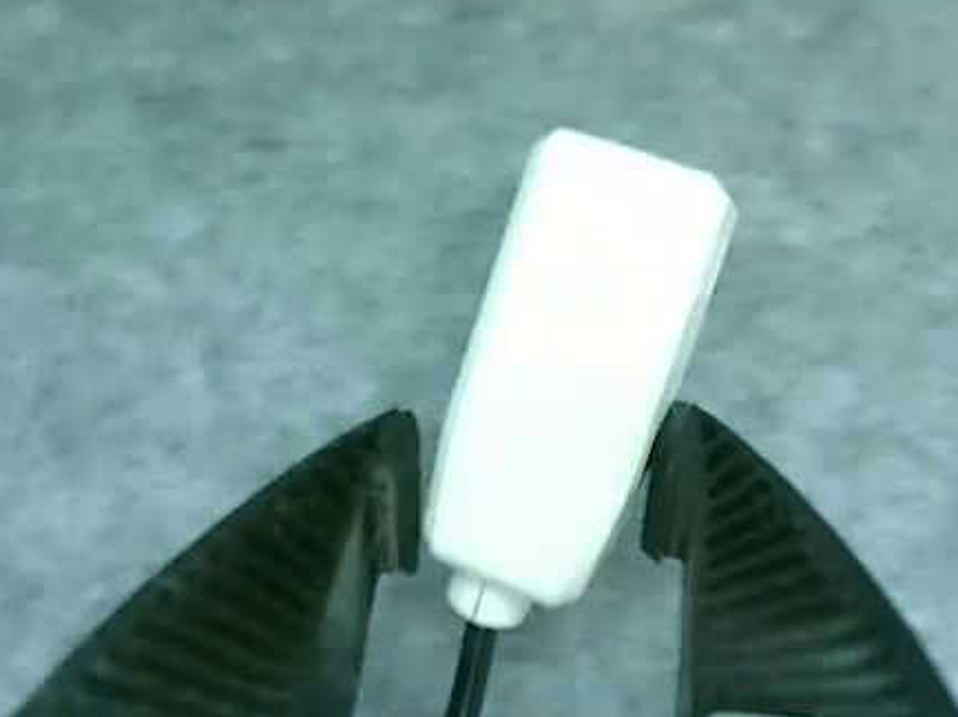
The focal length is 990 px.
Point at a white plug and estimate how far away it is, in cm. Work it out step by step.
Location: (585, 324)
Endpoints: (490, 626), (644, 152)
Span in the image = sqrt((644 - 490)^2 + (626 - 152)^2) = 498 px
Physical span: about 6.8 cm
Depth = focal length * physical span / span in the image = 990 * 6.8 / 498 = 13.5 cm
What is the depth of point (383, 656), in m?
0.179
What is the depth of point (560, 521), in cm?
12.6
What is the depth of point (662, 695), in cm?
17.9
